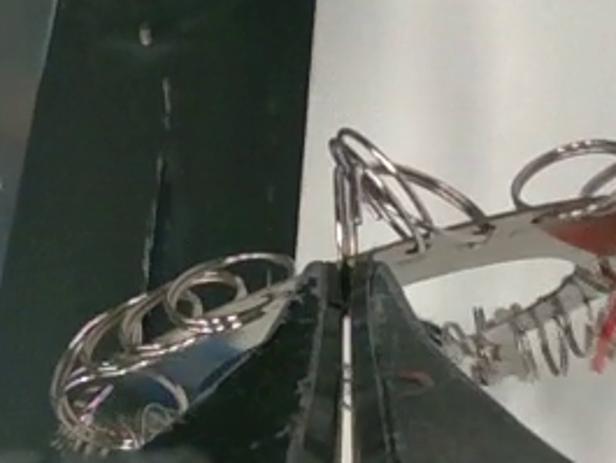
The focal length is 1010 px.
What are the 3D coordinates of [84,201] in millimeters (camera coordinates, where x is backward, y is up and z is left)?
(-437, 14, 95)

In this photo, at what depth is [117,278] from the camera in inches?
16.66

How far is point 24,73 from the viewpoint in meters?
0.468

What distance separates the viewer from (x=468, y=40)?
422 millimetres

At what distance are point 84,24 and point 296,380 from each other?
15.70 inches

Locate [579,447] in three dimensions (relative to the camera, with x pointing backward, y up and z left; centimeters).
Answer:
(-36.3, -7.8, -9.8)

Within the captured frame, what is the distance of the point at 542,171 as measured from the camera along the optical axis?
397 millimetres

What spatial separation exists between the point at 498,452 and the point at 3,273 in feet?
1.262

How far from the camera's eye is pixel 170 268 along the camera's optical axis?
0.420m

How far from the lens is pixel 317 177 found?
1.370 ft

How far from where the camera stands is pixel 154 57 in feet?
1.488

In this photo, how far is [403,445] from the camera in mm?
82

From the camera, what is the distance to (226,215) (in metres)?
0.422

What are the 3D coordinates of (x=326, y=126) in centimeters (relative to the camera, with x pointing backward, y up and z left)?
(-42.4, 4.5, -0.8)
